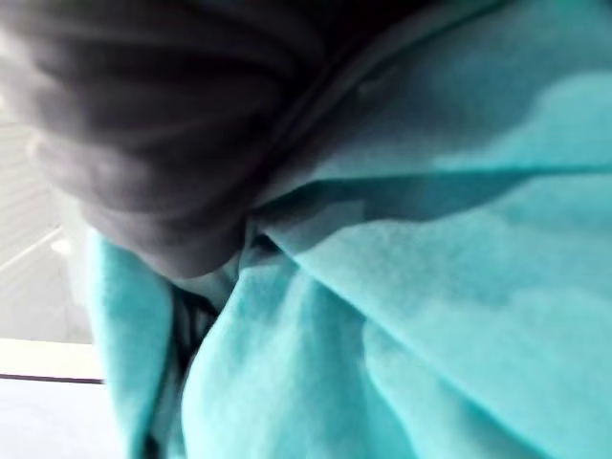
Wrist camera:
the depth at the spot at (x=98, y=146)? Tell me briefly. Maybe 6.7 cm.
Are the camera and the spot at (x=463, y=227) less than 4 cm apart? No.
Please tell me the depth of the spot at (x=365, y=433) as seen from the camera. Tell me briefly. Approximately 6.3 cm.
Compute the depth of the spot at (x=458, y=98) in camera coordinates. Tell me briefly. Depth: 6.6 cm.
I want to know how far the spot at (x=252, y=374) is from the camera. Tell me briefly. Somewhere near 8.1 cm.
camera to the spot at (x=404, y=440) distance pls
Tell me briefly. 6.3 cm or so.
Quick one: depth of the spot at (x=229, y=28)? Tell me briefly. Approximately 6.1 cm.
